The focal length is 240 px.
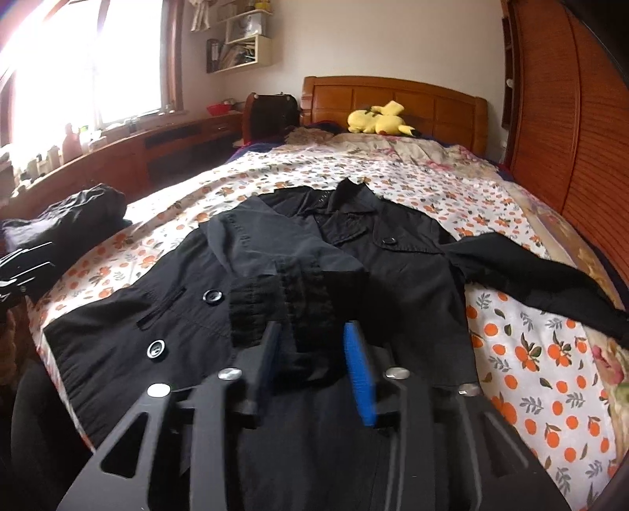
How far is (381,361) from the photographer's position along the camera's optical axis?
8.3cm

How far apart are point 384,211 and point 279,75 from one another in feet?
6.710

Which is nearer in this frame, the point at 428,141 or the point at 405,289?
the point at 405,289

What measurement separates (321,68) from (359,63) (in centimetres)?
32.9

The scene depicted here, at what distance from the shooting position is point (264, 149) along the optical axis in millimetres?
1199

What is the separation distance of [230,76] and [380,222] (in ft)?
7.969

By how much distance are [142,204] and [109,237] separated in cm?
24.7

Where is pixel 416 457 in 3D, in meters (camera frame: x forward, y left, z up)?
(0.040, -0.024, -0.045)

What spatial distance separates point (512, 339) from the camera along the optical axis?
0.754 ft

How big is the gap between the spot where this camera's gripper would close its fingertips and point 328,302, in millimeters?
79

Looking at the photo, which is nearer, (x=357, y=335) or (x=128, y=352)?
(x=357, y=335)

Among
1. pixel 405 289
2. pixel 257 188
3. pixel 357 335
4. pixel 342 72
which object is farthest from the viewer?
pixel 342 72

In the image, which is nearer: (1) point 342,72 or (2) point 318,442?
(2) point 318,442

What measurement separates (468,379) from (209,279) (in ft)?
1.088

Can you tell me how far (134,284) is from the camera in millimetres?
301

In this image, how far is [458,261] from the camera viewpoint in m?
0.318

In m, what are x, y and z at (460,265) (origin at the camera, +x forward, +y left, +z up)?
(0.314, -0.217, 0.003)

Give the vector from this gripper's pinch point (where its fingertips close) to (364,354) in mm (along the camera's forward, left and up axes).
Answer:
(-42, -18, 3)

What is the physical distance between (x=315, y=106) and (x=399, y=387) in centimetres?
208.8

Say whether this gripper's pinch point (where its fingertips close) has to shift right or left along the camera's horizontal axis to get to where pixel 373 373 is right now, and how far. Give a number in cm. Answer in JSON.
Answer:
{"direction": "right", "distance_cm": 1.9}

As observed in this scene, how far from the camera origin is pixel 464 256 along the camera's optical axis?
1.049 feet

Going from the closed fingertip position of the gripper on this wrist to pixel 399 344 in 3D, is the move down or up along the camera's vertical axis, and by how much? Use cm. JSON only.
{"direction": "down", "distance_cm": 3.9}

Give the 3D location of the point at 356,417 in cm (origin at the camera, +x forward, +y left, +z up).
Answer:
(15.5, -3.2, -11.3)

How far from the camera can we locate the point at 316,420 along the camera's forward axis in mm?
155

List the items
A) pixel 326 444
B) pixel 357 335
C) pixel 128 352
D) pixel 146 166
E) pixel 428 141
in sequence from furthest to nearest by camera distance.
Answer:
1. pixel 428 141
2. pixel 146 166
3. pixel 128 352
4. pixel 326 444
5. pixel 357 335

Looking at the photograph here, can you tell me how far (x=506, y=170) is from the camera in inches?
42.50

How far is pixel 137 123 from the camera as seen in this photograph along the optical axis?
114.0cm
